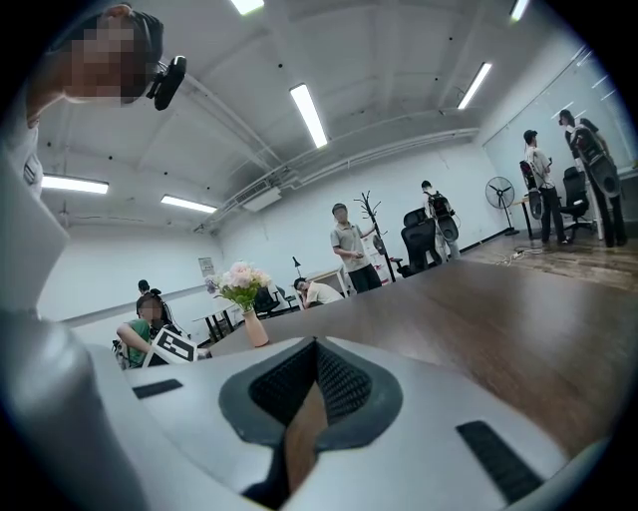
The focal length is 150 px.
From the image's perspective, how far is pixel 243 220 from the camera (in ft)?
12.669

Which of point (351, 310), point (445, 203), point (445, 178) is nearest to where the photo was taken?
point (351, 310)

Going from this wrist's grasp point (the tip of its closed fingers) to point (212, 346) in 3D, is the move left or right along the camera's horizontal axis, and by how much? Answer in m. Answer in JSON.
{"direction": "left", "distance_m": 0.507}

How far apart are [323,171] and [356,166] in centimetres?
93.3

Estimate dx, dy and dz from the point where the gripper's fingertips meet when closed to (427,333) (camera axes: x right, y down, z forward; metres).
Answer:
(0.220, 0.090, 0.137)

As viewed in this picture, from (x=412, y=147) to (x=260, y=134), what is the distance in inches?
121.95

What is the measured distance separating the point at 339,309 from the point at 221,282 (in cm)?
43.4

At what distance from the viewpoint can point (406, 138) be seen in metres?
2.591

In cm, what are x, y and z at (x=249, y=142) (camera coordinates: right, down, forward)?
(-126.1, -215.7, 217.2)

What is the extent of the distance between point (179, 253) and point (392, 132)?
5.759 m

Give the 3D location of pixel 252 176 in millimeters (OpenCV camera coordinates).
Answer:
(-1513, -1933, 3000)

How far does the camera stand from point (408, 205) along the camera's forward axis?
2870 millimetres

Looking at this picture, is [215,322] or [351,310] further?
[215,322]

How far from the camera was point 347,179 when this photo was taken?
3155 millimetres

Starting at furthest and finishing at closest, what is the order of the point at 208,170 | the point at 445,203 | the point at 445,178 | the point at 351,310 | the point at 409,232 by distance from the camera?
the point at 445,178
the point at 208,170
the point at 445,203
the point at 409,232
the point at 351,310

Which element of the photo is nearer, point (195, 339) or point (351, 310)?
point (351, 310)

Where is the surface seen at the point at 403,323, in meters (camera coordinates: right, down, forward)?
(0.200, 0.149, 0.317)

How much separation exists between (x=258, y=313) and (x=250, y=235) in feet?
6.754

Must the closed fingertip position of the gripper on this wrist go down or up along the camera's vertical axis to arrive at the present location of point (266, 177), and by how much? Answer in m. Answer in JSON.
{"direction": "up", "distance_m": 1.767}

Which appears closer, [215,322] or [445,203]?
[445,203]

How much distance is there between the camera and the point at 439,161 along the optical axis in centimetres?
258.0

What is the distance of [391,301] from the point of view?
1.521 feet

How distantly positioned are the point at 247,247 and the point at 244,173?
1890 mm

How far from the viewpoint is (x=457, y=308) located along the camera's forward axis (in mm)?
262

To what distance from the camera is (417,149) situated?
2694 mm

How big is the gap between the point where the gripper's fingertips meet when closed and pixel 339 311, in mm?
484

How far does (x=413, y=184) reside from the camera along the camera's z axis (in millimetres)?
2803
